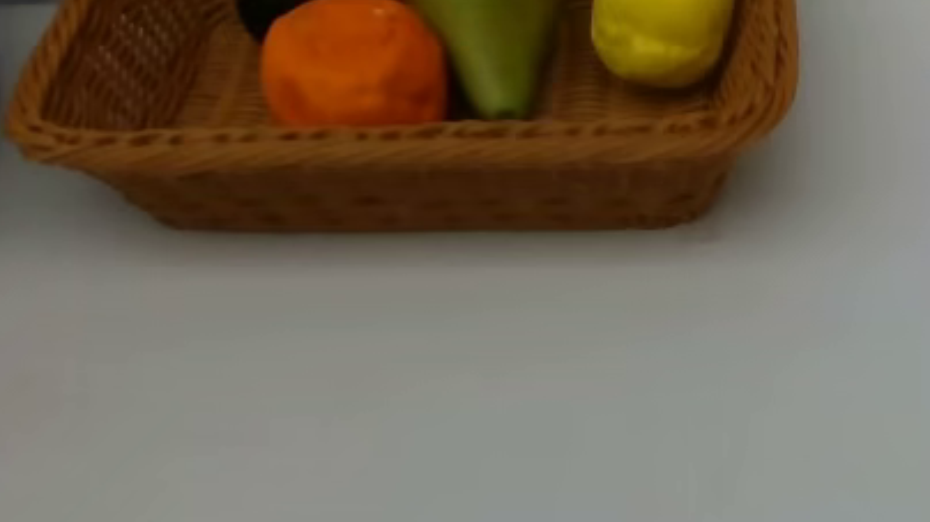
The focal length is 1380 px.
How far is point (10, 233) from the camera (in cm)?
57.9
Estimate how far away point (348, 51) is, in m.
0.539
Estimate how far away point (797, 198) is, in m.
0.562
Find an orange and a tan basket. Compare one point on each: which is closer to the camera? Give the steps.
Orange: at (353, 56), depth ≈ 53.7 cm
Tan basket: at (136, 90), depth ≈ 59.2 cm
Comparison: 53.7 < 59.2
Answer: orange
